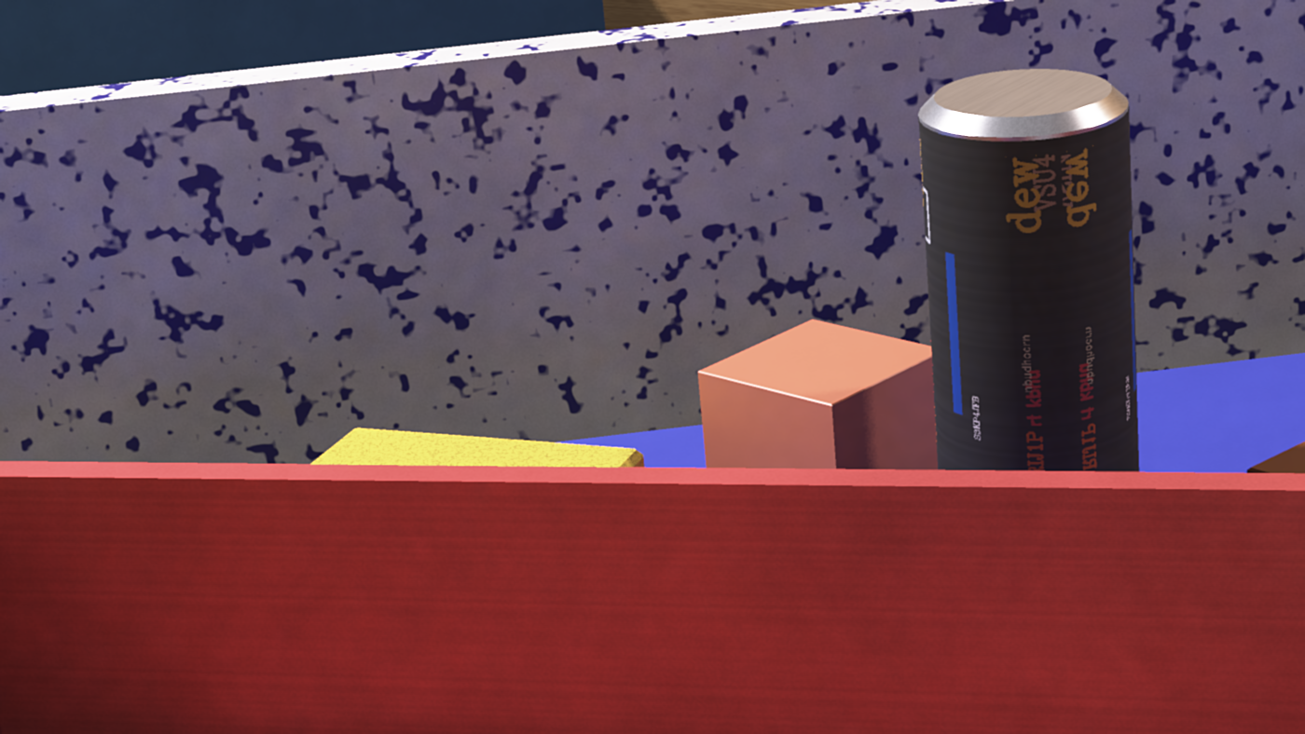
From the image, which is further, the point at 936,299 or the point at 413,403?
the point at 413,403

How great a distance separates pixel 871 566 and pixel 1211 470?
0.21 metres

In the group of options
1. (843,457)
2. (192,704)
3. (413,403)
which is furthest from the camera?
(413,403)

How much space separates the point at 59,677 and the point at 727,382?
0.20 metres

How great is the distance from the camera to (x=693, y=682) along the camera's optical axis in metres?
0.67

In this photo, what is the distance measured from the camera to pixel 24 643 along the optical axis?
712mm

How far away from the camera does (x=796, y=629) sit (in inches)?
26.06

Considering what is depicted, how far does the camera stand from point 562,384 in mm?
970

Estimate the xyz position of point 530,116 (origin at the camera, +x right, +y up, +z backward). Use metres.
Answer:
(-0.040, 0.082, -0.937)

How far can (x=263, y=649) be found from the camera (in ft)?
2.29

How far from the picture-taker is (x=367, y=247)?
37.24 inches

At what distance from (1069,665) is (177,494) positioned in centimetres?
21.6

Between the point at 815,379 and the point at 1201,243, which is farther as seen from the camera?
the point at 1201,243

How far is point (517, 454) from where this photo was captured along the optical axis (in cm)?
80.9

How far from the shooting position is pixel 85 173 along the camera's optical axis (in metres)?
0.93

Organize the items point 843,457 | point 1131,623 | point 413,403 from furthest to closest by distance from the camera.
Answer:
point 413,403 > point 843,457 > point 1131,623

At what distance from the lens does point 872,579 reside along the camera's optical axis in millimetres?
653

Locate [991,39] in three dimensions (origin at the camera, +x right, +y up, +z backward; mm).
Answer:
(112, 109, -944)

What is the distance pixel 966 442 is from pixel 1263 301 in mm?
284

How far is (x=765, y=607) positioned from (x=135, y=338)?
35.4 cm

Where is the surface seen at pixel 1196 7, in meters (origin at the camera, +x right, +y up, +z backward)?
(0.181, 0.120, -0.948)

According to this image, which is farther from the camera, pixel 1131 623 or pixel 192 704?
pixel 192 704

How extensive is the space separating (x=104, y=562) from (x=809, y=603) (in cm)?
17.5
